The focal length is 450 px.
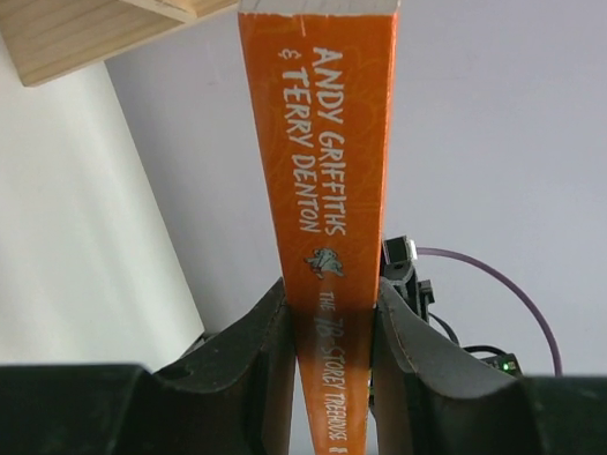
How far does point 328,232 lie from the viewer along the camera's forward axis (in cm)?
9.8

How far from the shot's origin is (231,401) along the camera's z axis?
59 mm

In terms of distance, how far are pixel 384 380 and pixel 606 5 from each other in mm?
643

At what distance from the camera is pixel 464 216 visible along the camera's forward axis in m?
0.637

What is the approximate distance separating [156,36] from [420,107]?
342mm

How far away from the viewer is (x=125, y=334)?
1.811 feet

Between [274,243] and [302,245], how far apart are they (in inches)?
23.92

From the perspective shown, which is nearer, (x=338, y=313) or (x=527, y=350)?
(x=338, y=313)

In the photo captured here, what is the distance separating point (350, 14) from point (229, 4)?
418mm

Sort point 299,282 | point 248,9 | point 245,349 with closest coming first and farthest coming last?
point 248,9
point 245,349
point 299,282

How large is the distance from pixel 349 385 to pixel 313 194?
0.257ft

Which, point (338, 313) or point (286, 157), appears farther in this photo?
point (338, 313)

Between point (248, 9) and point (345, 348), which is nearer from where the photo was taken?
point (248, 9)

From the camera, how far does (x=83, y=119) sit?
0.576 m

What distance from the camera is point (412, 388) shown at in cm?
6.2

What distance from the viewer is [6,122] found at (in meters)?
0.468

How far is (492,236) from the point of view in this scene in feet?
2.091

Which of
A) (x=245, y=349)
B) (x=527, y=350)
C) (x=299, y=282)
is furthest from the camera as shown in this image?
(x=527, y=350)

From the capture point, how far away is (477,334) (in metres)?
0.686

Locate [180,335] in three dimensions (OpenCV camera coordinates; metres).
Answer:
(-0.176, 0.155, 0.658)

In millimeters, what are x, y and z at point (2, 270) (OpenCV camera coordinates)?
(-275, 40, 425)

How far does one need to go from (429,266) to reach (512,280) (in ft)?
0.405

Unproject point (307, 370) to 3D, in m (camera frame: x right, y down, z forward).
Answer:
(0.001, 0.044, 0.139)
